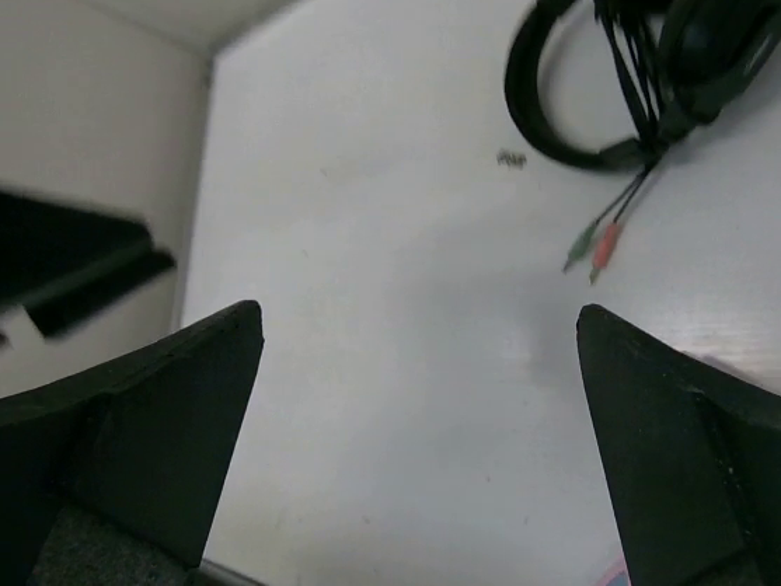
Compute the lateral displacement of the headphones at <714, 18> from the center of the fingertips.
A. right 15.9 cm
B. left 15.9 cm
A. right 15.9 cm
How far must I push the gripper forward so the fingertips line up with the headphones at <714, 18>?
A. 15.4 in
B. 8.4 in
B. 8.4 in
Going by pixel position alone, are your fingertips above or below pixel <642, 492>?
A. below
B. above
B. above
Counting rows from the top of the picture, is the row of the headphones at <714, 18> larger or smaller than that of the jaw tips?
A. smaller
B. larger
A. smaller
